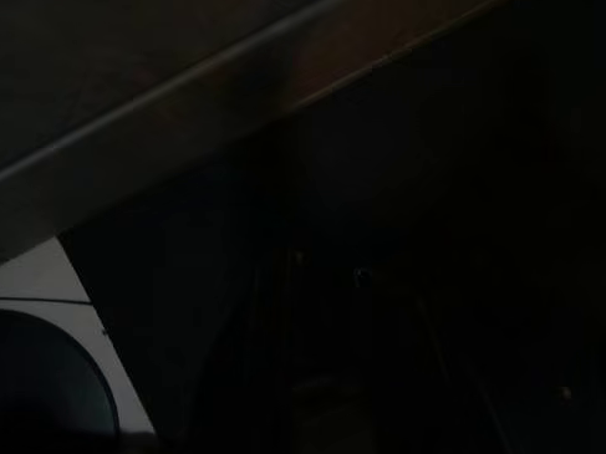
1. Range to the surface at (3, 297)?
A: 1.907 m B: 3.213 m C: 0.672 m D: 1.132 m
C
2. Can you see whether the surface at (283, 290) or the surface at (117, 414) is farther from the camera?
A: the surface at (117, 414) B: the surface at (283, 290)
A
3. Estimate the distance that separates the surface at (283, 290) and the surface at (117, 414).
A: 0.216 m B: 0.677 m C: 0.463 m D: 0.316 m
B
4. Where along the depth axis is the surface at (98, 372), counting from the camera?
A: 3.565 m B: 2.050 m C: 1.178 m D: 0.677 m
D
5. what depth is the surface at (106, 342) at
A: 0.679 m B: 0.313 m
A
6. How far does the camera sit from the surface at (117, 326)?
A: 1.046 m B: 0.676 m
B
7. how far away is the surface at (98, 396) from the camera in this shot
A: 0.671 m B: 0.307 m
A
